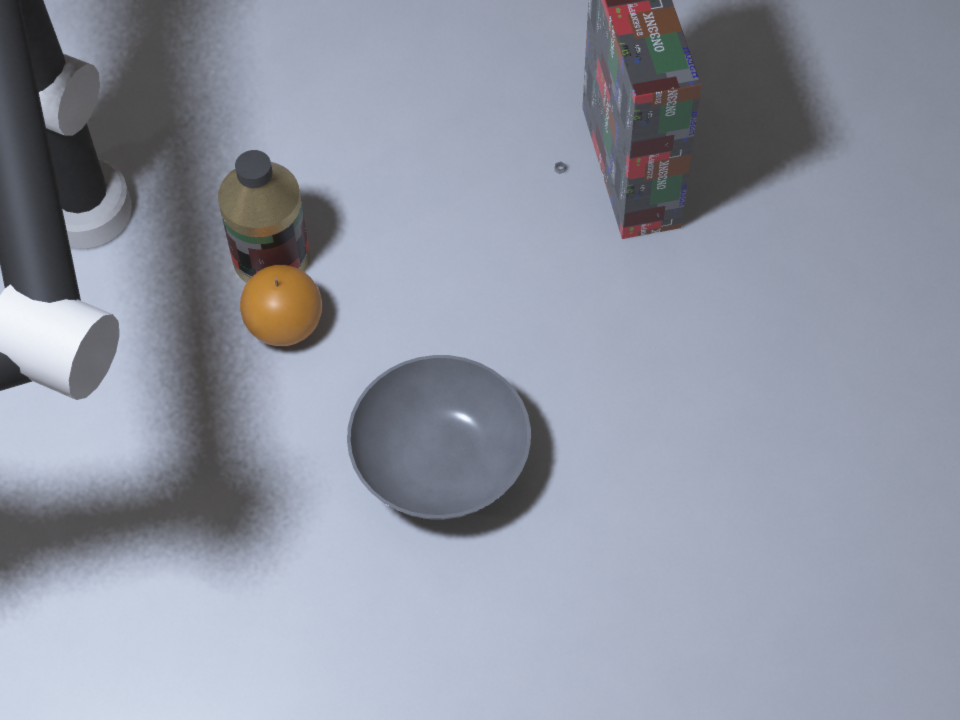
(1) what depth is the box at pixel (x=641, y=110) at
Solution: Somewhere near 5.1 feet.
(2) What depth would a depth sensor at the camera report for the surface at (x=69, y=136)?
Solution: I'd say 5.2 feet.
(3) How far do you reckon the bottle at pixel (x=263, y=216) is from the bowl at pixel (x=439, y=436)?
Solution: Just about 0.8 feet.
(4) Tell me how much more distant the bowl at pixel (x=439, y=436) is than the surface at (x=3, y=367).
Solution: That's about 1.1 feet.
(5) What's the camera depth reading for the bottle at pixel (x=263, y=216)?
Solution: Looks like 5.2 feet.
